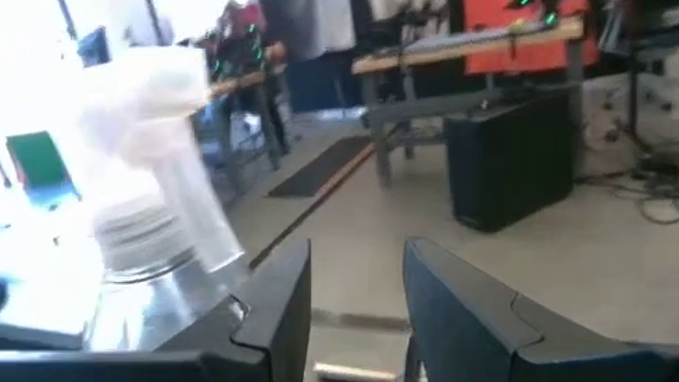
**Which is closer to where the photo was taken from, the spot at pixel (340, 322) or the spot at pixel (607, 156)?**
spot at pixel (340, 322)

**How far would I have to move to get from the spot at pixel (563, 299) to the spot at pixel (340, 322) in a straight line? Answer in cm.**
82

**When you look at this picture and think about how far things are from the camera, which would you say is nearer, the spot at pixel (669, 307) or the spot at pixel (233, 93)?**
spot at pixel (669, 307)

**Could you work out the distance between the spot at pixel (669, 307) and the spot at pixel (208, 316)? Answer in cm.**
185

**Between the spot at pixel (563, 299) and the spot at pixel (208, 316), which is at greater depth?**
spot at pixel (563, 299)

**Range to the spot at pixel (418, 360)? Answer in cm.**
31

